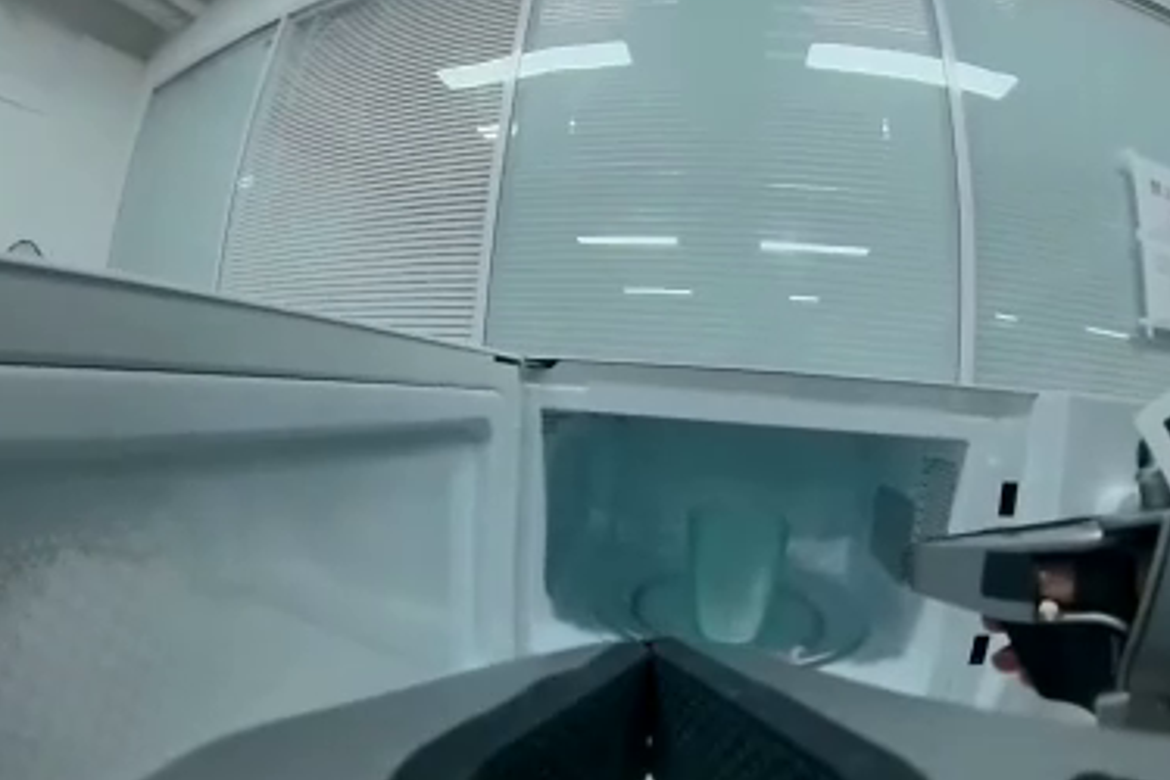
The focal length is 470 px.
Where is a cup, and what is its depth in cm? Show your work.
Position in the image: (744, 575)
Edges: (691, 572), (778, 572)
Span in the image = 778 − 691 = 87 px
Real span ≈ 6.4 cm
Distance from the camera = focal length × real span / span in the image = 470 × 6.4 / 87 = 34.6 cm
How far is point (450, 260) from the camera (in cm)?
107.8
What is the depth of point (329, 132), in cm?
116.1
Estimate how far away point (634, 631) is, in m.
0.347
